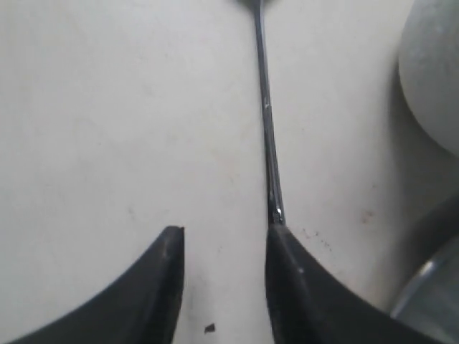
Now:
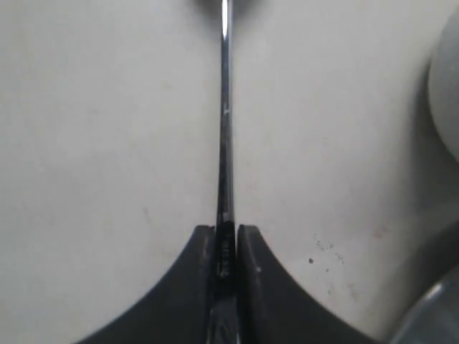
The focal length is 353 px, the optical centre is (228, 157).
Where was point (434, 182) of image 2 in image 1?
[417, 163]
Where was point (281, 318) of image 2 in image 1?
on the gripper
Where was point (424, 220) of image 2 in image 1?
[410, 202]
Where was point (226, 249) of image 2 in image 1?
on the gripper
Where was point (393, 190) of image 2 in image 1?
[376, 175]
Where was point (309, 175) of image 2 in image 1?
[291, 166]
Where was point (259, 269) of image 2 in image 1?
on the gripper
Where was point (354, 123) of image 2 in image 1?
[331, 112]
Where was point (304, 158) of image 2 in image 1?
[284, 150]
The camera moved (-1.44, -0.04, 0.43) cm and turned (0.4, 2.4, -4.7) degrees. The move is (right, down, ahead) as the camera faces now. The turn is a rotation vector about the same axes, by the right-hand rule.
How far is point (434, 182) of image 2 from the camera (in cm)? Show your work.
In image 1: (417, 163)
Lens distortion: small
Without the rotation = (417, 163) rotated by (-0.4, -2.4, 4.7) degrees = (397, 180)
Shift in x = 397 - 434 = -37 px
Pixels from centre = 397 - 228 = 169 px
Depth = (focal length * move right - pixels from centre * move ahead) / shift = (353 * (-1.44) - 169 * 0.43) / (-37) = (-508.32 - 72.67) / (-37) = -580.99 / (-37) = 15.7 cm
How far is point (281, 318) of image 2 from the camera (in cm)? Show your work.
In image 1: it moves with the camera, so can't triangulate
Estimated depth ≈ 6.7 cm
